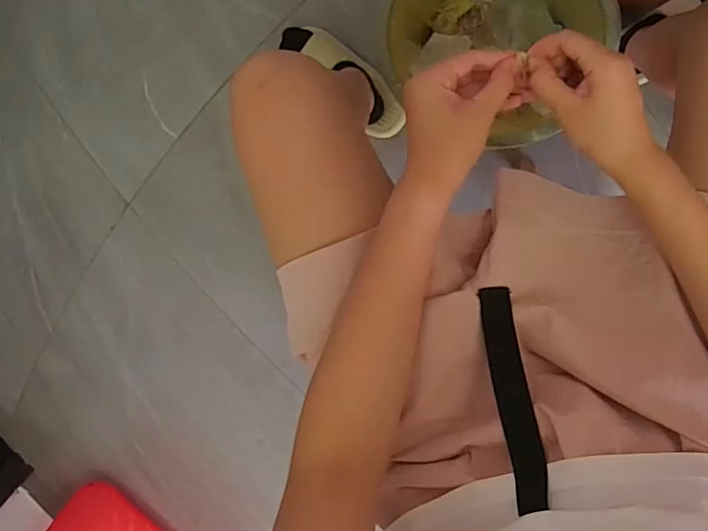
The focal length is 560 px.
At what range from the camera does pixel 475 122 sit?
36.4 centimetres

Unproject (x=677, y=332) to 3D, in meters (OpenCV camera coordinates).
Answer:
(0.224, 0.044, 0.340)

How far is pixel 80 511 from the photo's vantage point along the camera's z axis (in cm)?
111.3

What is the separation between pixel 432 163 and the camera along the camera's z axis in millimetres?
365

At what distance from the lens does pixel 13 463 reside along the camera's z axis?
1309 mm

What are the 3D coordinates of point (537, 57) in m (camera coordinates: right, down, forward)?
(0.120, -0.149, 0.358)

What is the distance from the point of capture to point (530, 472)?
0.345m

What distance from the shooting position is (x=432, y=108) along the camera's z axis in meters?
0.363

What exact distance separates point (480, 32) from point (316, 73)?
1.198 feet

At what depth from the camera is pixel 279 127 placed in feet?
1.315

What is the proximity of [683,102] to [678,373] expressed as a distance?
22.1 centimetres

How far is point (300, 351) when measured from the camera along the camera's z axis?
1.488 feet

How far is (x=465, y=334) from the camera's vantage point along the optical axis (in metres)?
0.403

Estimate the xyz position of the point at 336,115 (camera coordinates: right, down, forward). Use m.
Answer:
(-0.018, -0.119, 0.438)

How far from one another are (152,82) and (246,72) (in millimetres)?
629
